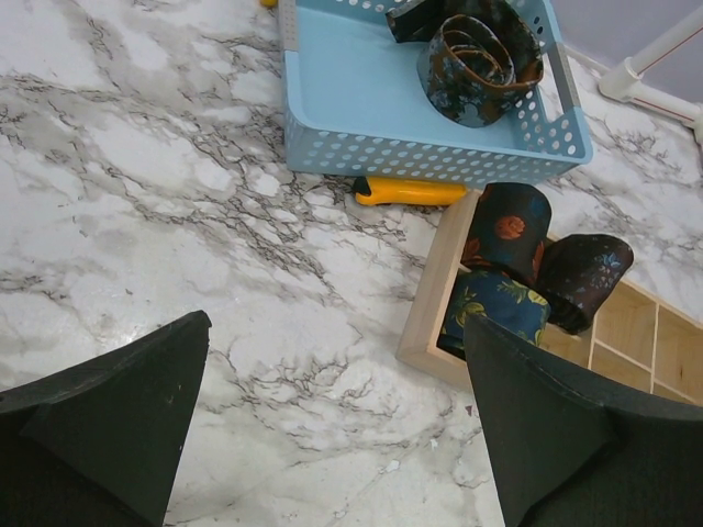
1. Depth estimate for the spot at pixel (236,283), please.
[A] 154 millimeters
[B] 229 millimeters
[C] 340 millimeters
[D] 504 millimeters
C
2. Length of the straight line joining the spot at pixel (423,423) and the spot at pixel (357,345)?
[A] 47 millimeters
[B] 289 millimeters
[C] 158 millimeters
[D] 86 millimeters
D
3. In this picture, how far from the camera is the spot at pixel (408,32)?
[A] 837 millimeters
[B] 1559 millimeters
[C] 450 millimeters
C
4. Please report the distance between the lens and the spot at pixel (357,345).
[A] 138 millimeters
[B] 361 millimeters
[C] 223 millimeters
B
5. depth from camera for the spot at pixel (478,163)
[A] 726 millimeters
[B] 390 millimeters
B
